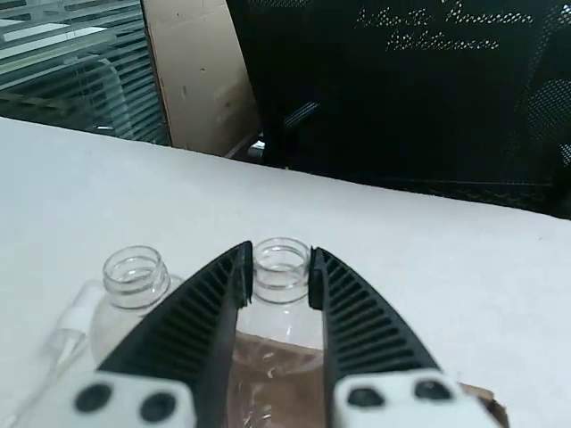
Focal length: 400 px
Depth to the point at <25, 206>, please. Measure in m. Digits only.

0.376

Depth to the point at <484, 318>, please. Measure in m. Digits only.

0.269

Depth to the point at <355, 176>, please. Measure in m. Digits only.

0.573

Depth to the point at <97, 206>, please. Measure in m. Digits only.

0.380

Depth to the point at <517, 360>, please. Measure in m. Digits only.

0.240

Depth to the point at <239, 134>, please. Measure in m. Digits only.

1.518

